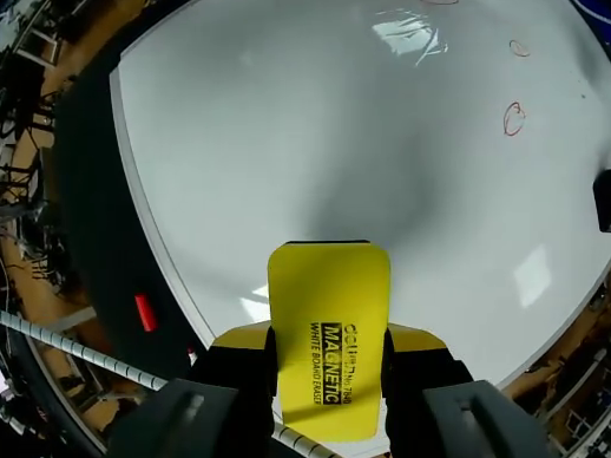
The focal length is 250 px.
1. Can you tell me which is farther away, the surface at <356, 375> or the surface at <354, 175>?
surface at <354, 175>
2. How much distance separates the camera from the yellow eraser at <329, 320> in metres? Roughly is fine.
0.09
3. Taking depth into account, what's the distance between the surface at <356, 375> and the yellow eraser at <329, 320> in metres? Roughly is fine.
0.03
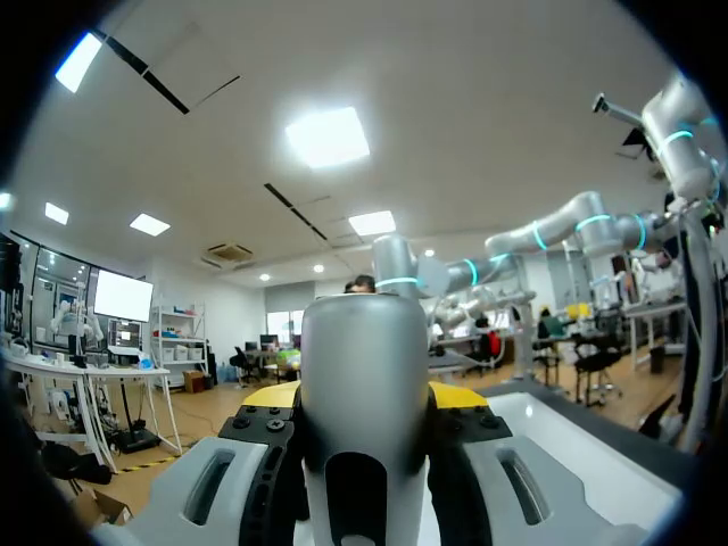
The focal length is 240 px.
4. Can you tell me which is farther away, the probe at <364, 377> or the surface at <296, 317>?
surface at <296, 317>
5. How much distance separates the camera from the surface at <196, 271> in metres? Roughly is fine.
4.16
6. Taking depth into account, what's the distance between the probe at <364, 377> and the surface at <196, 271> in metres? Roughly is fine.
5.51
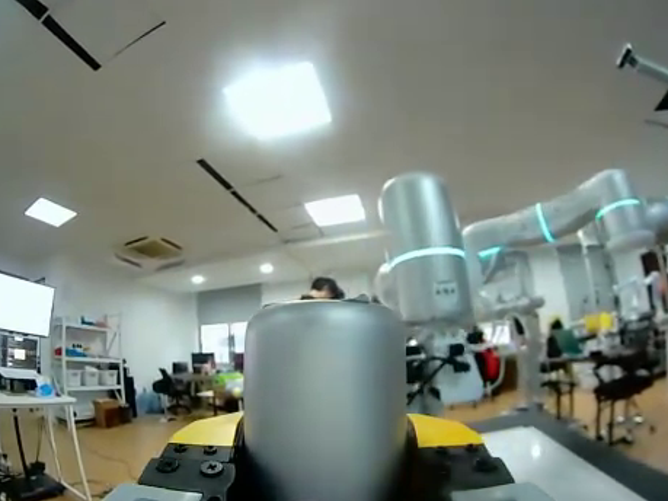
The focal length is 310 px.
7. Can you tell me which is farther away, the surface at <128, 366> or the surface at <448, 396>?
surface at <128, 366>
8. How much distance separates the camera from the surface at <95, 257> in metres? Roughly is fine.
3.74
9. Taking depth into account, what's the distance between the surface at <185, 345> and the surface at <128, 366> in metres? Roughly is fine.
1.38
